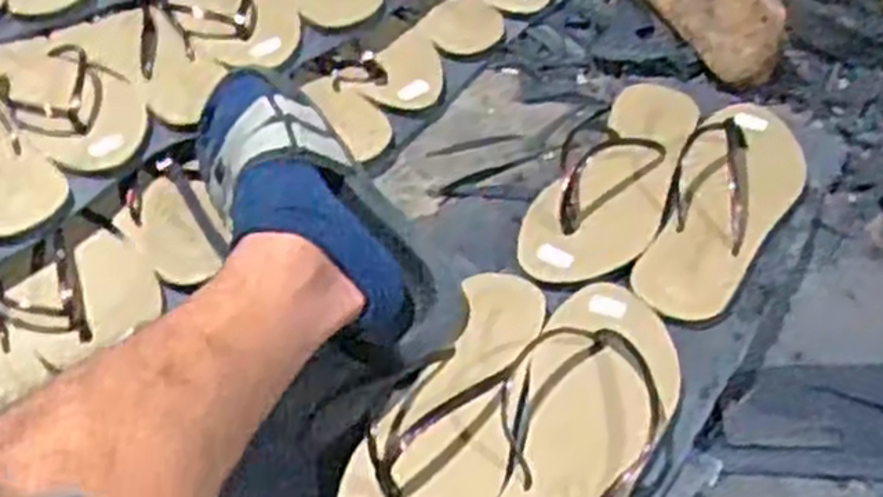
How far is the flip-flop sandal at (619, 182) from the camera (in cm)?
81.3
